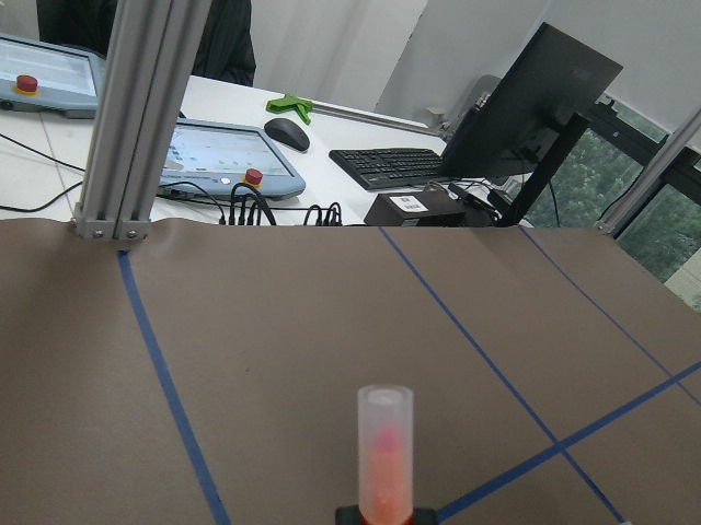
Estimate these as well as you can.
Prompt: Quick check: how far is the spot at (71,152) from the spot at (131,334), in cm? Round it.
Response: Approx. 46 centimeters

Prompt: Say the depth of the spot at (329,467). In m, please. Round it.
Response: Approx. 0.43 meters

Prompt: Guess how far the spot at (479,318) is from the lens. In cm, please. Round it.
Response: Approx. 70 centimeters

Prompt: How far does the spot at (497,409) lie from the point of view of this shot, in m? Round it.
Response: Approx. 0.57 meters

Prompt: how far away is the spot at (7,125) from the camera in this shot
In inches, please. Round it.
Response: Approx. 29 inches

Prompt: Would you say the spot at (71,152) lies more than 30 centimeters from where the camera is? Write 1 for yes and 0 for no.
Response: 1

